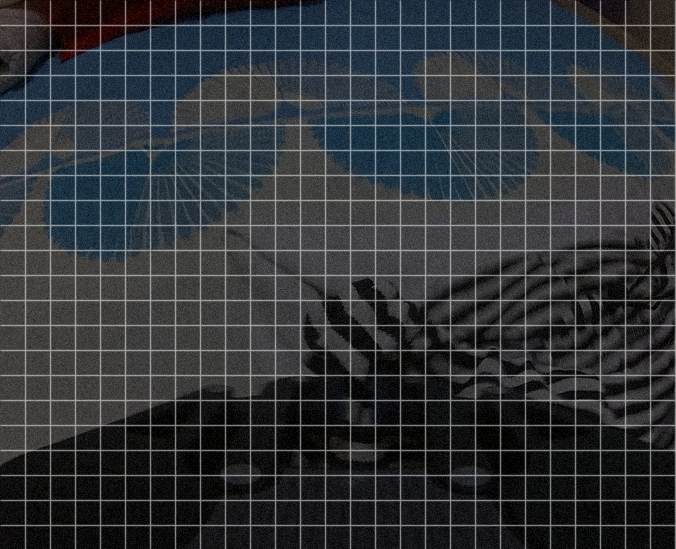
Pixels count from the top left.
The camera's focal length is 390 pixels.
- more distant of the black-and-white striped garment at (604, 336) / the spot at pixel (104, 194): The spot at pixel (104, 194).
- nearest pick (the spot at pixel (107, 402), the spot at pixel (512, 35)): The spot at pixel (107, 402).
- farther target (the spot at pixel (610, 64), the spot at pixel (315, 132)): The spot at pixel (610, 64).
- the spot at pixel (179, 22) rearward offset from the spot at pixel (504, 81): 10.4 centimetres.
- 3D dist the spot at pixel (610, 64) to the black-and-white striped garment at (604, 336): 75.7 centimetres.
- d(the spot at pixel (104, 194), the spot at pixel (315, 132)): 21.9 centimetres.
